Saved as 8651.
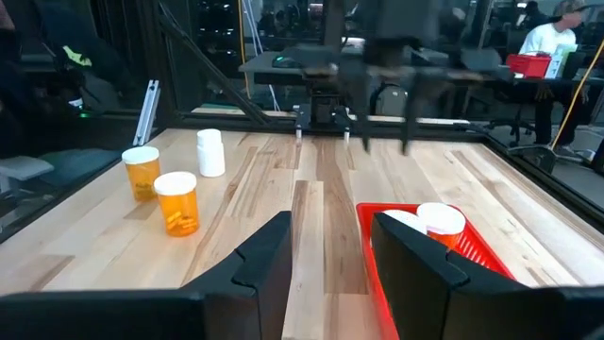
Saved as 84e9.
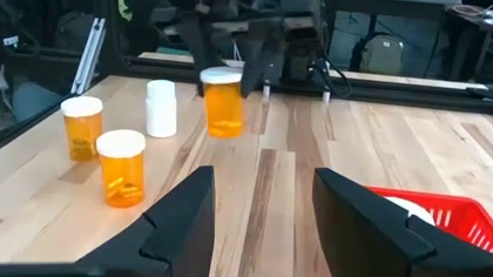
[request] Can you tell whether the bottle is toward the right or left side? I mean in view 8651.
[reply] Left.
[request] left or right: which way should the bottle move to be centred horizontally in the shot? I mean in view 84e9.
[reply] Right.
